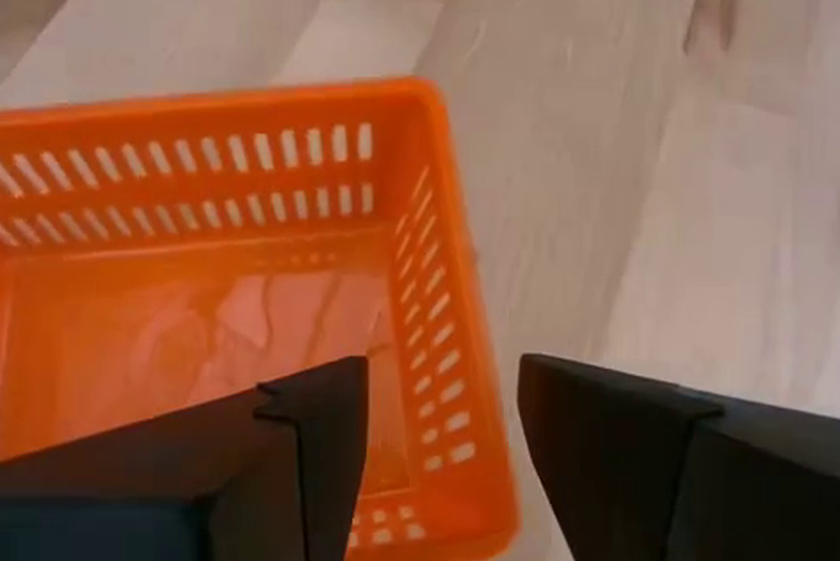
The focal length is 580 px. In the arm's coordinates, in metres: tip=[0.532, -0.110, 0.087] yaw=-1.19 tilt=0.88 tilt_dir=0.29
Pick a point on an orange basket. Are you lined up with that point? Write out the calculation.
Orange basket: pixel (93, 262)
Going straight down, the gripper lands at: (399, 466)
Gap right in the picture ≈ -0.098 m
Gap up in the picture ≈ 0.060 m
Picture right, in the arm's axes = (cos(yaw), sin(yaw)) = (cos(-1.19), sin(-1.19)) = (0.372, -0.928)
Picture up, in the arm's axes = (-sin(yaw), cos(yaw)) = (0.928, 0.372)
Move = gap right × picture right + gap up × picture up = -0.098 × (0.372, -0.928) + 0.060 × (0.928, 0.372) = (0.019, 0.113) m
New position = tip + move = (0.532, -0.110) + (0.019, 0.113) = (0.551, 0.003) m
Distance to move = √(0.019² + 0.113²) = 0.115 m
Lined up (within 0.02 m)? 0.115 ≥ 0.02, so no
